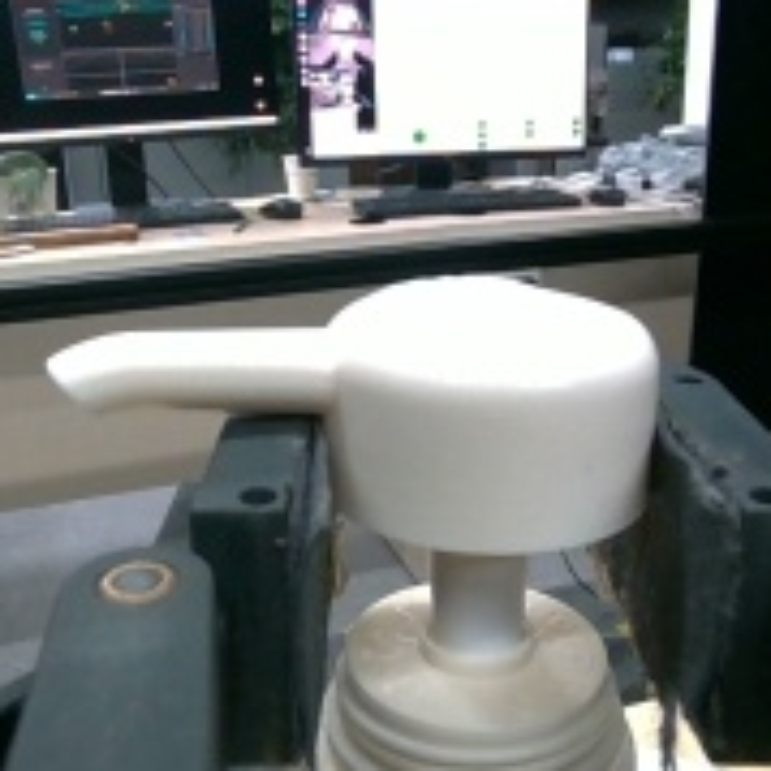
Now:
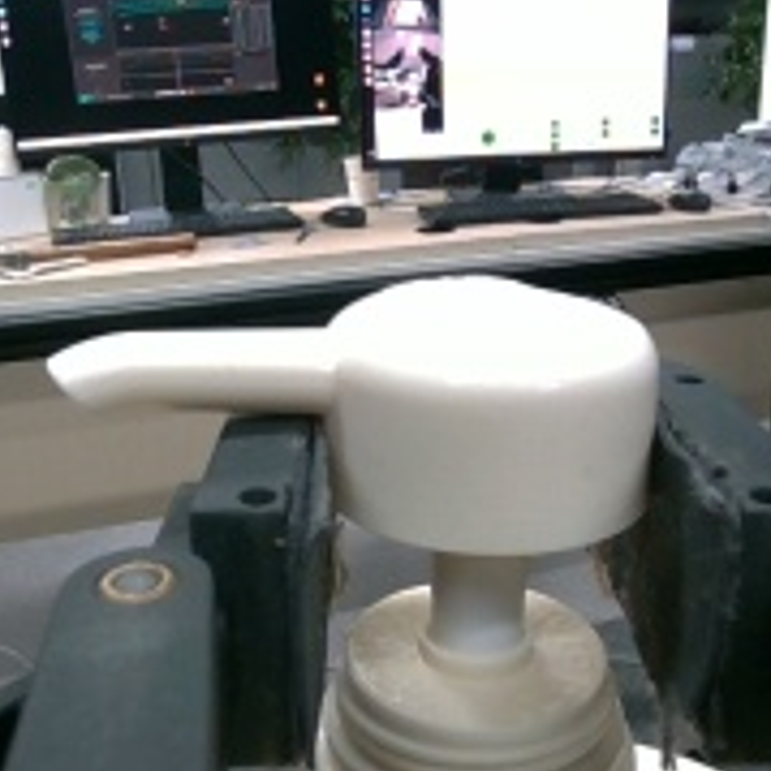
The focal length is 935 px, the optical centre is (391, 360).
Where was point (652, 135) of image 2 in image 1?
[573, 136]
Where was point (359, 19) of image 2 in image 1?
[296, 23]
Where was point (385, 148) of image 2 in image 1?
[321, 146]
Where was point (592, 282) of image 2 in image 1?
[513, 264]
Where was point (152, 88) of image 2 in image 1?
[97, 87]
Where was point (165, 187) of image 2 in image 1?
[111, 183]
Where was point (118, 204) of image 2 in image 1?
[65, 199]
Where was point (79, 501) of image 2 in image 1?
[27, 479]
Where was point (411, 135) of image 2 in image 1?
[346, 134]
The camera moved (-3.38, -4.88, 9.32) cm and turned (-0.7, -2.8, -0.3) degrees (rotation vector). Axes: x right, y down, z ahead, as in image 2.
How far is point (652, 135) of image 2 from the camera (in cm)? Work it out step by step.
Match in image 1: (573, 136)
Lens distortion: small
With the camera's turn undone = (573, 136) rotated by (0.7, 2.8, 0.3) degrees = (623, 122)
Parallax in x = 623 - 652 = -29 px
Pixels from centre = 623 - 391 = 232 px
Depth = (focal length * move right - pixels from centre * move ahead) / parallax = (935 * (-3.38) - 232 * 9.32) / (-29) = (-3160.3 - 2162.24) / (-29) = -5322.54 / (-29) = 183.5 cm
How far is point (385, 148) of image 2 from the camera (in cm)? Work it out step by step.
Match in image 1: (321, 146)
Lens distortion: small
With the camera's turn undone = (321, 146) rotated by (0.7, 2.8, 0.3) degrees = (368, 134)
Parallax in x = 368 - 385 = -17 px
Pixels from centre = 368 - 391 = -23 px
Depth = (focal length * move right - pixels from centre * move ahead) / parallax = (935 * (-3.38) - (-23) * 9.32) / (-17) = (-3160.3 - (-214.36)) / (-17) = -2945.94 / (-17) = 173.3 cm
